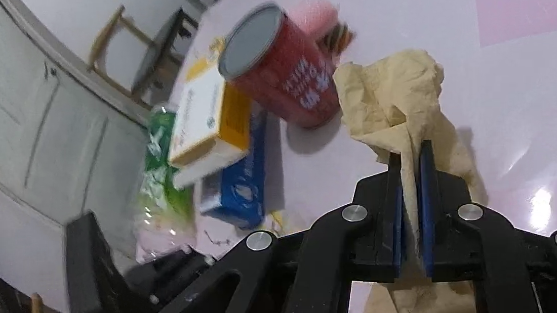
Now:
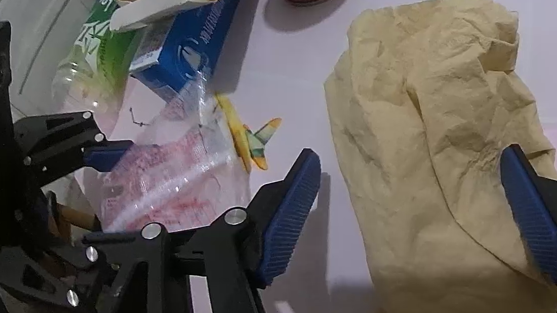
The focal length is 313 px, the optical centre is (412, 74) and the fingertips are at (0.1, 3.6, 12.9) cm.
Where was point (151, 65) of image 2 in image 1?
[216, 207]
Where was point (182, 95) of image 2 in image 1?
[245, 220]
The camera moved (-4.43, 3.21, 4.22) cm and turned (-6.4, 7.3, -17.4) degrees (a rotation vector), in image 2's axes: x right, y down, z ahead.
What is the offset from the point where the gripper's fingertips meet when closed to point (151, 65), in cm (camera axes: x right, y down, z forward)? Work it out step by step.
Same point in image 1: (216, 207)
Lens distortion: too large to triangulate
Estimated depth ≈ 12.4 cm
Right of the camera ≈ -14.0 cm
Down from the camera ≈ -0.5 cm
Offset = (right, down, depth) - fingertips = (-14.0, -0.5, 12.4) - (0.1, 3.6, 12.9) = (-14.1, -4.1, -0.5) cm
Is that point where the fingertips would close? no
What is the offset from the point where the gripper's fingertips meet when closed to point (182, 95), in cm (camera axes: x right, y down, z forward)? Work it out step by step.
Same point in image 1: (245, 220)
Lens distortion: too large to triangulate
Estimated depth ≈ 14.5 cm
Right of the camera ≈ -13.4 cm
Down from the camera ≈ 1.2 cm
Offset = (right, down, depth) - fingertips = (-13.4, 1.2, 14.5) - (0.1, 3.6, 12.9) = (-13.5, -2.4, 1.6) cm
Is that point where the fingertips would close? no
